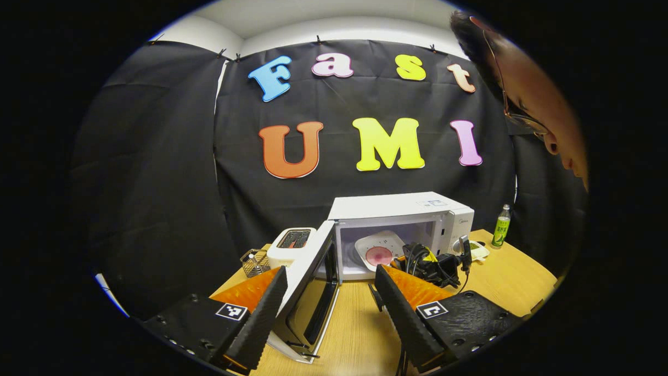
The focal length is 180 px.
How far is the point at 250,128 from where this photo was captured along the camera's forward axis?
747mm

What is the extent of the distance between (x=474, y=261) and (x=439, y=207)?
1.045 feet

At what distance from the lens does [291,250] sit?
40.9cm

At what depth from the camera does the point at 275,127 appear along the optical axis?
29.73 inches

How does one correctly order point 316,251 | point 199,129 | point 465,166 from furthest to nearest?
point 465,166
point 199,129
point 316,251

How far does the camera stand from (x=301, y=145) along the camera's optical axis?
767mm

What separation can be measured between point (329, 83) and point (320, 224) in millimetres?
793

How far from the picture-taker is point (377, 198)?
0.575m

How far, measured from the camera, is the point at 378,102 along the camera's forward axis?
29.79 inches

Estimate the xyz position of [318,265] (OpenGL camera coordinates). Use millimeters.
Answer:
(-26, -141, -256)

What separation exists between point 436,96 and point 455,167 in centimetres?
45.7

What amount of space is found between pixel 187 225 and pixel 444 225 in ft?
3.173

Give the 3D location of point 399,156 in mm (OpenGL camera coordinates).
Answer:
(307, 171, -768)

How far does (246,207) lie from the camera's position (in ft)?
2.557

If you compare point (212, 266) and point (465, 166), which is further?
point (465, 166)

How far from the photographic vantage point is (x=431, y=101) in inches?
28.78

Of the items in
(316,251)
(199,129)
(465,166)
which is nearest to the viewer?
(316,251)

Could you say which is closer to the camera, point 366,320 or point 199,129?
point 366,320

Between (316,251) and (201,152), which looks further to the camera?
(201,152)

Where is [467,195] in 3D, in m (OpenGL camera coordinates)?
(0.711, -0.038, -0.735)

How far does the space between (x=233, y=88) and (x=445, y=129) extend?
3.857ft

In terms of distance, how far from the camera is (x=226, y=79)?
2.292 feet

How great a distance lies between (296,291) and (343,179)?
647 millimetres
